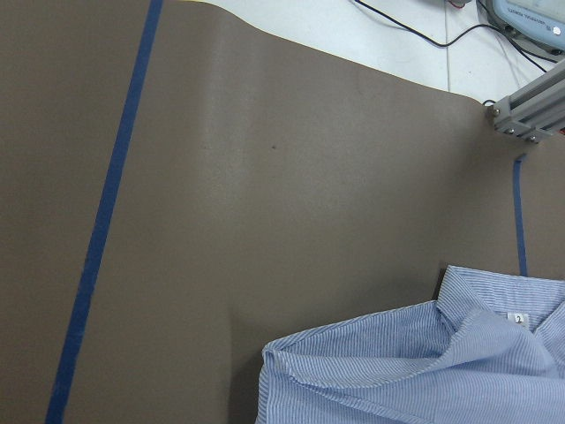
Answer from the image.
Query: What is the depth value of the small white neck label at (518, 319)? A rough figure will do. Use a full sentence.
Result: In this image, the depth of the small white neck label at (518, 319) is roughly 39 centimeters.
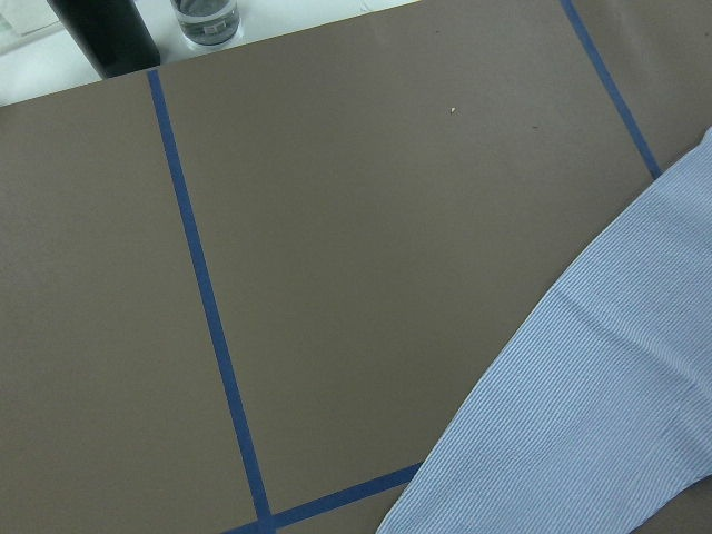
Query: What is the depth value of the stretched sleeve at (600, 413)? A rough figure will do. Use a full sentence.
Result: In this image, the depth of the stretched sleeve at (600, 413) is roughly 40 centimeters.
